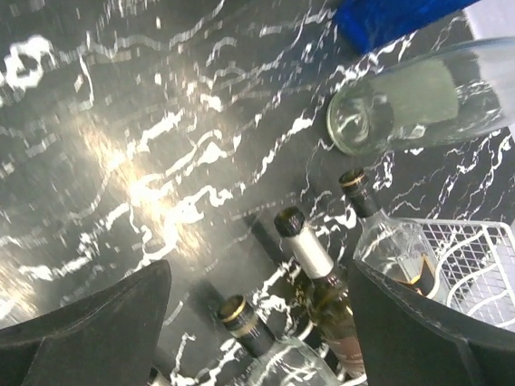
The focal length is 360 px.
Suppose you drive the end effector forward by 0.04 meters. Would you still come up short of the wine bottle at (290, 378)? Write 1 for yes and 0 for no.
0
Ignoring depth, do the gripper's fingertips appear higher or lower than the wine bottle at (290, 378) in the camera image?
In the camera image, the gripper's fingertips appear higher than the wine bottle at (290, 378).
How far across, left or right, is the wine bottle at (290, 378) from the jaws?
Just about 0.027 meters to the right.
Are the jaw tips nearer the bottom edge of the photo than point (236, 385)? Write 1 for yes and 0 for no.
0.
